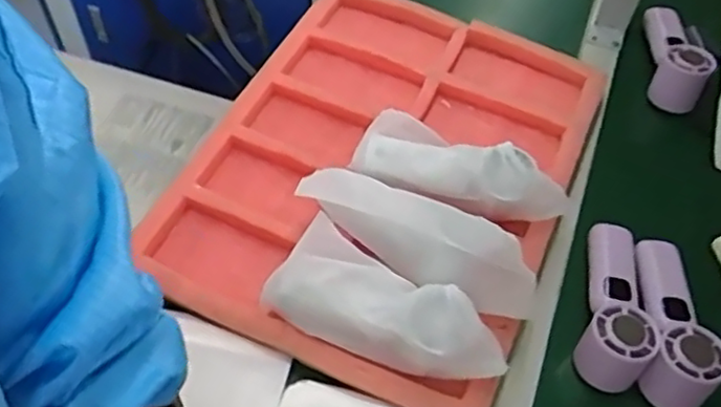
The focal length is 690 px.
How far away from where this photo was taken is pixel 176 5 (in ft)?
3.69

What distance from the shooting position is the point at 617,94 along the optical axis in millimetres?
806

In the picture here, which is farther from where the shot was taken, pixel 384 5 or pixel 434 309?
pixel 384 5

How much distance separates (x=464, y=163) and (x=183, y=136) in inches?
23.36

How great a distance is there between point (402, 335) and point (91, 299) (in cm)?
24.6

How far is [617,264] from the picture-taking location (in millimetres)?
622

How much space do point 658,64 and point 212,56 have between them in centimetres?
71.1

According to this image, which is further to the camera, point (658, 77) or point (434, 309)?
point (658, 77)

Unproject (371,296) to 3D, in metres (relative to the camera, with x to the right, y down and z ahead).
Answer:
(0.009, 0.072, 0.534)

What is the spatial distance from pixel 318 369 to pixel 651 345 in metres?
0.27

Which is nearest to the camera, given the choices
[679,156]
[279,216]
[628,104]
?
[279,216]

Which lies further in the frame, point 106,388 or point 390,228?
point 390,228

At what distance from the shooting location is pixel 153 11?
115.6cm

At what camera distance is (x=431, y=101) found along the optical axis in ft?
2.42

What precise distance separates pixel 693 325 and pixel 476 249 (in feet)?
0.63

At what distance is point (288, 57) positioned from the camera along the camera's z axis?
0.73m

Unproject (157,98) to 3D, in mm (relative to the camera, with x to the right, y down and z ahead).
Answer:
(-326, -170, 1107)

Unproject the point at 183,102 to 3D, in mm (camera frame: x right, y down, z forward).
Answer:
(-284, -163, 1105)

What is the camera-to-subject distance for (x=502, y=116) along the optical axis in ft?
2.36

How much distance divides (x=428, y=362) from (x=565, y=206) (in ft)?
0.63

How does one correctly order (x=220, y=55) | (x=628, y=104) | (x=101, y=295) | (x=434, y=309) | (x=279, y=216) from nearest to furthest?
(x=101, y=295), (x=434, y=309), (x=279, y=216), (x=628, y=104), (x=220, y=55)

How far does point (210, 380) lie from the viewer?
525 millimetres

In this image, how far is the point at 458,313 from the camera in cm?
52.3
